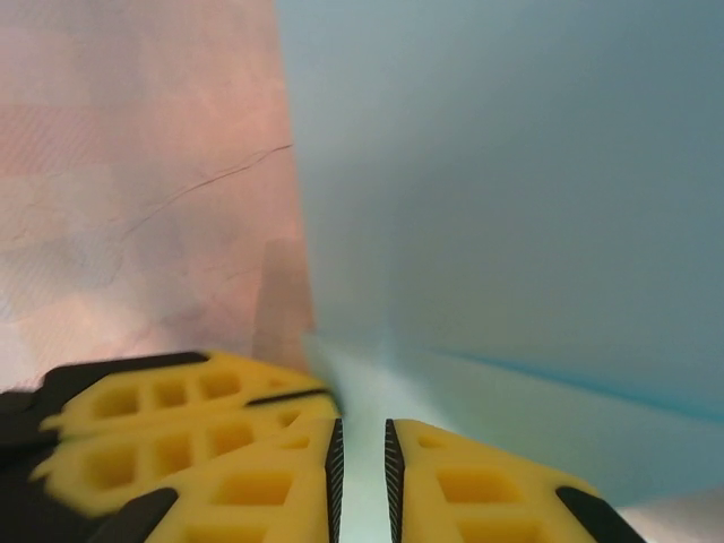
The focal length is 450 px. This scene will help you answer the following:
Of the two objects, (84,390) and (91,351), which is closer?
(84,390)

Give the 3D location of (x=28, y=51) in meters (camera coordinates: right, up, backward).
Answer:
(-0.124, 0.084, -0.167)

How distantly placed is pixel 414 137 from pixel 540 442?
2.64 inches

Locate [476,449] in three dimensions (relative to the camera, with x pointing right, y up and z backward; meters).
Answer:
(0.020, -0.029, -0.074)

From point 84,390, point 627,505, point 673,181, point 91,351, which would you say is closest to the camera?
point 673,181

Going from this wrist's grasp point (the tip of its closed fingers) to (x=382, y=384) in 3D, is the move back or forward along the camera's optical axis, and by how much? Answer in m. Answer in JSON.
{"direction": "forward", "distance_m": 0.020}

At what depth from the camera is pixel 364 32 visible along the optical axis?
0.277ft

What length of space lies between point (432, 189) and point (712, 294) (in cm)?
4.8

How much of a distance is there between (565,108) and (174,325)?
0.490 feet

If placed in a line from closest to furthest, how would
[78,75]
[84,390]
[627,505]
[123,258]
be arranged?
[627,505] → [84,390] → [78,75] → [123,258]

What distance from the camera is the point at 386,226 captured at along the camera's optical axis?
0.096 meters

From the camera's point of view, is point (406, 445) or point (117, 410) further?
point (117, 410)

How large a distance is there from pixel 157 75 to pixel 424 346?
10.6 cm

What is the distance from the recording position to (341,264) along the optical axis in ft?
0.353

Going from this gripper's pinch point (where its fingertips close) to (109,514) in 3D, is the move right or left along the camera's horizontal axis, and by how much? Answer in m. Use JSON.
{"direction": "left", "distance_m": 0.047}

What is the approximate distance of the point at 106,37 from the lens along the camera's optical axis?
0.442 ft

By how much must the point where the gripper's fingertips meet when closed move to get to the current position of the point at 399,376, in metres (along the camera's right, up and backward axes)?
(0.009, 0.010, -0.015)

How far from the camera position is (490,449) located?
0.241 feet

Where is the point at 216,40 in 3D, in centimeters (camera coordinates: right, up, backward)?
(-3.4, 5.7, -10.8)

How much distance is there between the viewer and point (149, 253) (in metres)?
0.162

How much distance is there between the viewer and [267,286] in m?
0.128

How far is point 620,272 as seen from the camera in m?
0.072

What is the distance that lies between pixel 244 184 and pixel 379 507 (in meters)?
0.100

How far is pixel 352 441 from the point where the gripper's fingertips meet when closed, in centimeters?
3.7

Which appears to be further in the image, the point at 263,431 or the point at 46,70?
the point at 46,70

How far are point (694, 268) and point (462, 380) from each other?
4.9 cm

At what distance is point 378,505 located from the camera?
130 millimetres
